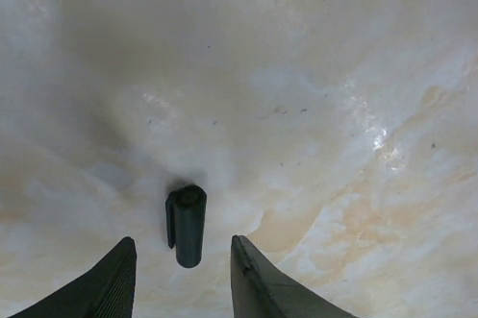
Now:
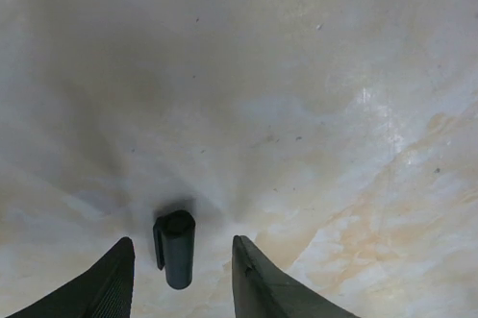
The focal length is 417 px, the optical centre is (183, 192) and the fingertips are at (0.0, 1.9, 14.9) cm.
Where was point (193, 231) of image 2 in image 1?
[204, 207]
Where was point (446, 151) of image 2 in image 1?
[441, 125]
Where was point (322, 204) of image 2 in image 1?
[326, 180]
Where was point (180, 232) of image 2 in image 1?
[192, 203]
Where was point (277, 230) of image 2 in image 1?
[283, 207]
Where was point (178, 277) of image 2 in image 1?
[188, 253]
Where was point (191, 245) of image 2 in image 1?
[202, 222]
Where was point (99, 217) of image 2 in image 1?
[114, 192]
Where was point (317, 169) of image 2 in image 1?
[321, 143]
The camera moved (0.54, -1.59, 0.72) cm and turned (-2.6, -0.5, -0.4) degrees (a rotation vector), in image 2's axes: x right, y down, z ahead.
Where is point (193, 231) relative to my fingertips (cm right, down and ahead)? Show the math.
Match in image 1: (204, 207)
Lens distortion: small
Without the rotation = (204, 207) rotated by (2.6, 0.5, 0.4) degrees = (208, 188)
Shift in y = 188 - 231 = -43 px
Pixels from centre = 188 - 192 = -4 px
Depth = (focal length × move down - pixels from centre × move ahead) / shift = (417 × (-1.59) - (-4) × 0.72) / (-43) = (-663.03 - (-2.88)) / (-43) = -660.15 / (-43) = 15.4 cm
Right of the camera = (x - centre x) × depth / focal length = (193 - 183) × 15.4 / 417 = 0.4 cm
Down from the camera = (y - centre y) × depth / focal length = (231 - 192) × 15.4 / 417 = 1.4 cm
From the fingertips = (right, down, depth) - fingertips = (0.4, 1.4, 15.4) - (0.0, 1.9, 14.9) = (0.4, -0.5, 0.5) cm
Between the fingers? maybe
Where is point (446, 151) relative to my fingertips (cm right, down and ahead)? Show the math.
Match in image 1: (441, 125)
Lens distortion: small
Without the rotation = (441, 125) rotated by (2.6, 0.5, 0.4) degrees = (449, 107)
Shift in y = 107 - 151 = -44 px
Pixels from centre = 107 - 192 = -85 px
Depth = (focal length × move down - pixels from centre × move ahead) / shift = (417 × (-1.59) - (-85) × 0.72) / (-44) = (-663.03 - (-61.2)) / (-44) = -601.83 / (-44) = 13.7 cm
Right of the camera = (x - centre x) × depth / focal length = (446 - 183) × 13.7 / 417 = 8.6 cm
Down from the camera = (y - centre y) × depth / focal length = (151 - 192) × 13.7 / 417 = -1.3 cm
From the fingertips = (right, down, depth) - fingertips = (8.6, -1.3, 13.7) - (0.0, 1.9, 14.9) = (8.6, -3.2, -1.2) cm
Between the fingers? no
